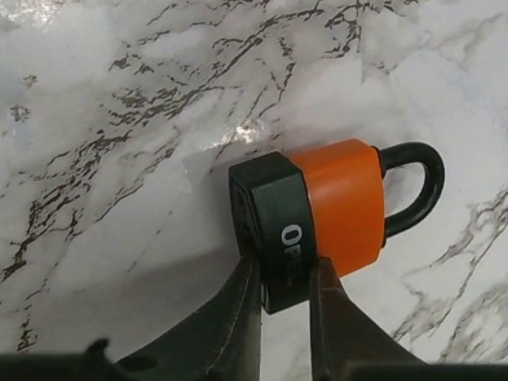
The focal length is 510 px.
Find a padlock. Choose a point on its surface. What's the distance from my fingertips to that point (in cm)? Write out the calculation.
Where the fingertips would meet: pixel (288, 269), depth ≈ 14.9 cm
Padlock: pixel (304, 205), depth ≈ 13.8 cm
Ahead = object depth - fingertip depth = 13.8 - 14.9 = -1.1 cm
Right of the fingertips ≈ 0.5 cm
Down from the fingertips ≈ -1.8 cm
Distance = √(ahead² + right² + down²) = √((-1.1)² + 0.5² + (-1.8)²) = 2.2 cm
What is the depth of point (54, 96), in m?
0.124
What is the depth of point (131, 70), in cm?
13.2
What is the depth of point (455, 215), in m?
0.211
